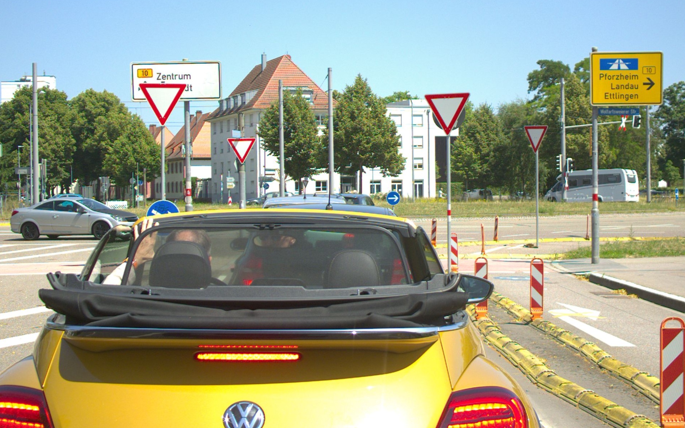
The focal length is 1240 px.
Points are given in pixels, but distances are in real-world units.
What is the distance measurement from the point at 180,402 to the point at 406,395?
2.06 feet

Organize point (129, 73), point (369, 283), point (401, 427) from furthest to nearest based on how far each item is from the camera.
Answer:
1. point (129, 73)
2. point (369, 283)
3. point (401, 427)

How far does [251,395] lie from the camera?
341cm

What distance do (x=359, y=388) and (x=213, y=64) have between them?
2252 centimetres

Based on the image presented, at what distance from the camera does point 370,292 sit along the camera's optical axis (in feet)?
15.2

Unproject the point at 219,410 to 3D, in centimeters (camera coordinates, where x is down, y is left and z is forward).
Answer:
(53, 33, 335)

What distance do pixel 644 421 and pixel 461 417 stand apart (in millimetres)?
4378

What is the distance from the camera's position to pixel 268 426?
3338mm

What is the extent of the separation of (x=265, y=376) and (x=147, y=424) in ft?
1.20

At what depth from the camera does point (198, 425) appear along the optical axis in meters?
3.36

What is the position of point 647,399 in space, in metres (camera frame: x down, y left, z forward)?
(1.40, -2.32, 9.41)

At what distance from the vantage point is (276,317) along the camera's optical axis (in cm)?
374

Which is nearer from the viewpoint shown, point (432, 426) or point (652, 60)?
point (432, 426)

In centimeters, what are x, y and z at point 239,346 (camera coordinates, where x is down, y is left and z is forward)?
(38, 30, 359)

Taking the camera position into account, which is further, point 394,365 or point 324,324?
point 324,324

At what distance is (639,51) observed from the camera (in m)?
25.8

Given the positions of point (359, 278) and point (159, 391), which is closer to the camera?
point (159, 391)

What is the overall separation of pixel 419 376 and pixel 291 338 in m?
0.40

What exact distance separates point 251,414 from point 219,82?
2250cm

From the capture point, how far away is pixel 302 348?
363cm

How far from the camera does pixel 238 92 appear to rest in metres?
25.5

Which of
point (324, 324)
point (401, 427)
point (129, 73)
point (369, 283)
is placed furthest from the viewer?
point (129, 73)

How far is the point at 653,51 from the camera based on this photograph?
25541 millimetres
